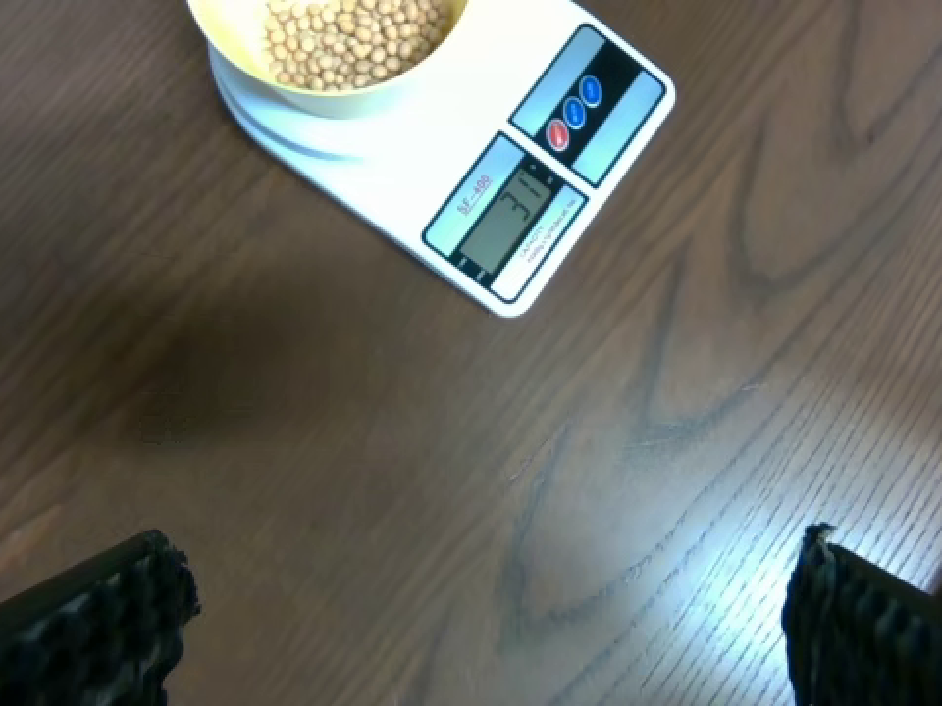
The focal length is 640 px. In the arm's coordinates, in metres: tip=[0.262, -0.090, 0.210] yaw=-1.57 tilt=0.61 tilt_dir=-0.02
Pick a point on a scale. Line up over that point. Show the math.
Scale: at (509, 146)
Going straight down, the gripper lands at: (483, 490)
Gap right in the picture ≈ 0.010 m
Gap up in the picture ≈ 0.167 m
Picture right, in the arm's axes = (cos(yaw), sin(yaw)) = (cos(-1.57), sin(-1.57)) = (0.001, -1.000)
Picture up, in the arm's axes = (-sin(yaw), cos(yaw)) = (1.000, 0.001)
Move = gap right · picture right + gap up · picture up = 0.010 · (0.001, -1.000) + 0.167 · (1.000, 0.001) = (0.167, -0.010) m
Target = tip + move = (0.262, -0.090) + (0.167, -0.010) = (0.429, -0.100) m
Length of the move = √(0.167² + (-0.010)²) = 0.167 m
Lined up before the move (within 0.02 m)? 0.167 ≥ 0.02, so no
